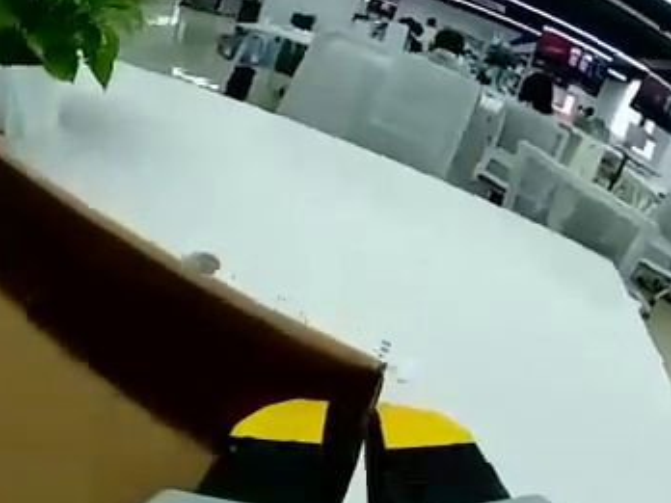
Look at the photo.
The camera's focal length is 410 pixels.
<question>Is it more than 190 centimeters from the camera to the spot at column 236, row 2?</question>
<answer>Yes</answer>
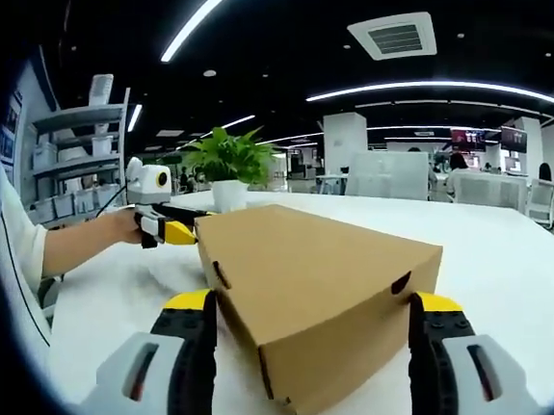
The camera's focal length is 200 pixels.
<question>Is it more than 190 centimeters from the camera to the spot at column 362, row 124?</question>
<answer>Yes</answer>
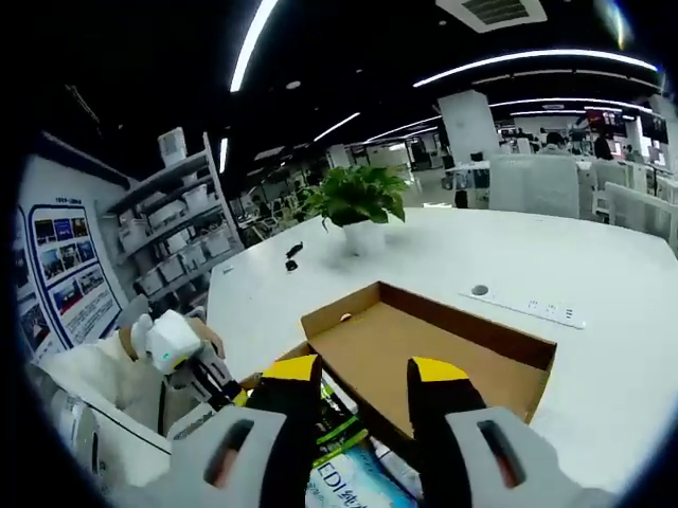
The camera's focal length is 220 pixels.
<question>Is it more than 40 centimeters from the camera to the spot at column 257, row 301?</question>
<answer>Yes</answer>
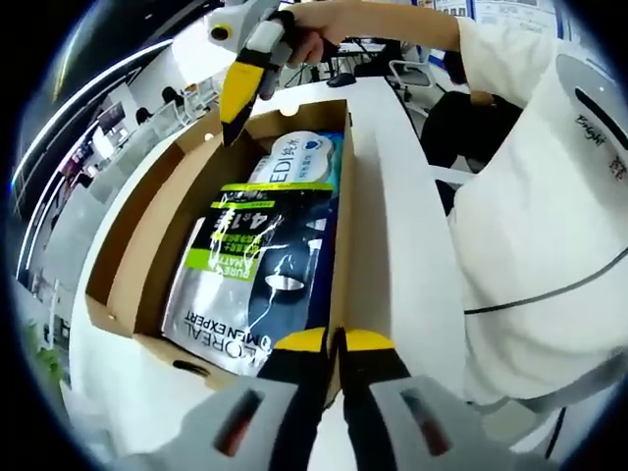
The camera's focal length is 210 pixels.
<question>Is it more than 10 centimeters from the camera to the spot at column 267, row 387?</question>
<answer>No</answer>
